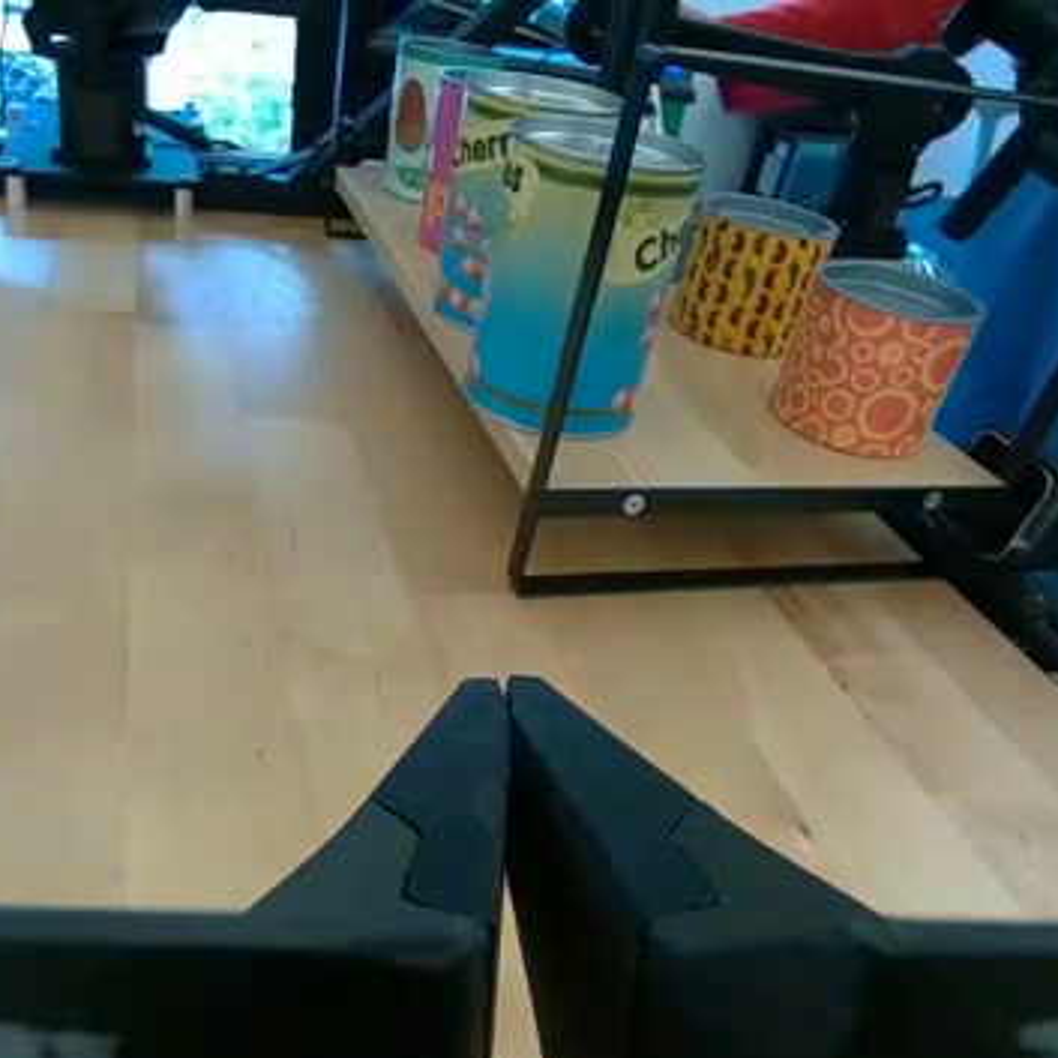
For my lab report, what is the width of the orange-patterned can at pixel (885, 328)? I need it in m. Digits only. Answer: 0.062
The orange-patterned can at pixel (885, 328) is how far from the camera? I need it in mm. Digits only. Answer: 359
